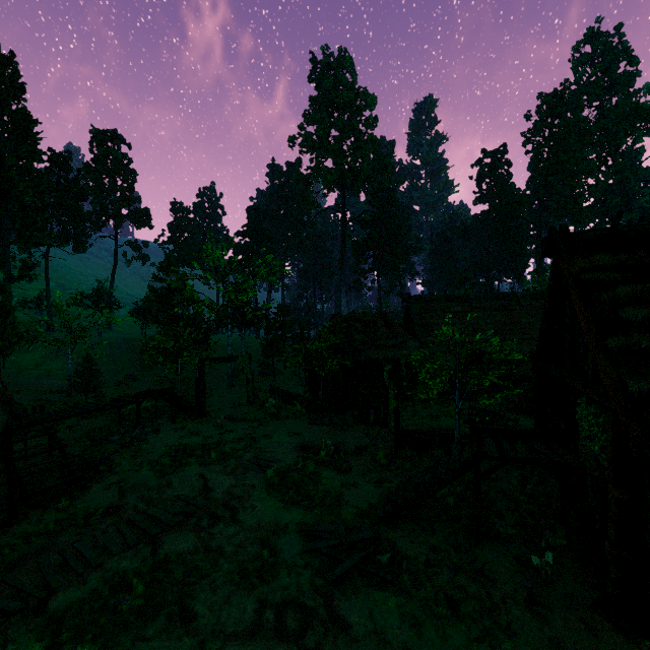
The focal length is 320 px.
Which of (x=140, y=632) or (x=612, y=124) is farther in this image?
(x=612, y=124)

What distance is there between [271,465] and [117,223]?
47.7m

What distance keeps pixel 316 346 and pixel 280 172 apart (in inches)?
2280

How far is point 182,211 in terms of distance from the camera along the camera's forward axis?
58062mm

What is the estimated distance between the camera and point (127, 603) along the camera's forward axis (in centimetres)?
638

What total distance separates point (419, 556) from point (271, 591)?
342 centimetres

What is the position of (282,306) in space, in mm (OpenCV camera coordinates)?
(-5593, -2493, 43125)

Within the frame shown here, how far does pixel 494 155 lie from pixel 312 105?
113 feet

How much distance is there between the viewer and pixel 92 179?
46875 mm

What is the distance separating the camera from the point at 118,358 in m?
38.6

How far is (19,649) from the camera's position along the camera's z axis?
18.9 ft

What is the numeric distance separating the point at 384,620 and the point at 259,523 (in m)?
4.28

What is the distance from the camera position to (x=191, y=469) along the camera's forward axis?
480 inches

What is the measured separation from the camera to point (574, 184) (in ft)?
168

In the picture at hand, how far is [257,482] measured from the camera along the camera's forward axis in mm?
11438

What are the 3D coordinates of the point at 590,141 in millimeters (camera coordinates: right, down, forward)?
(42826, -29560, 52406)

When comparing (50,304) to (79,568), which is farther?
(50,304)

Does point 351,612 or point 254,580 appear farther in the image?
point 254,580

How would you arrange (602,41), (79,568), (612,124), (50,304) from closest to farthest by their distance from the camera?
(79,568) → (50,304) → (612,124) → (602,41)

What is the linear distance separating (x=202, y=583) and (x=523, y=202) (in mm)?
70217

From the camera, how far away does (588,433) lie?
7.61 metres

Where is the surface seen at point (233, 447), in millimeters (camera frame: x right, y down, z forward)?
(-4141, 5513, 14641)

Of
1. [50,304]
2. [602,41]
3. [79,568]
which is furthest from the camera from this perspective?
[602,41]
